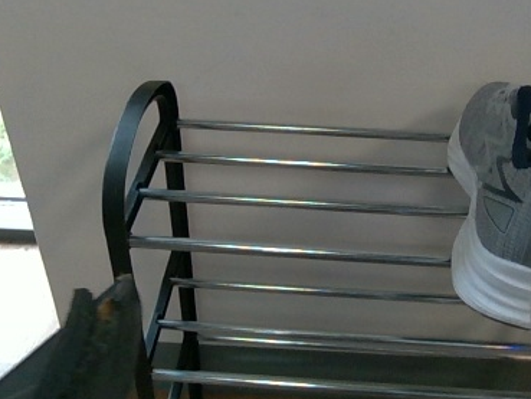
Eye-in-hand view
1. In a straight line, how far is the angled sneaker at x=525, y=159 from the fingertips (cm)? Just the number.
25.0
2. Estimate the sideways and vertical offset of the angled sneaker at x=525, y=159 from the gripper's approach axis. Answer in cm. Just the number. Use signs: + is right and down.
[12.7, 8.1]
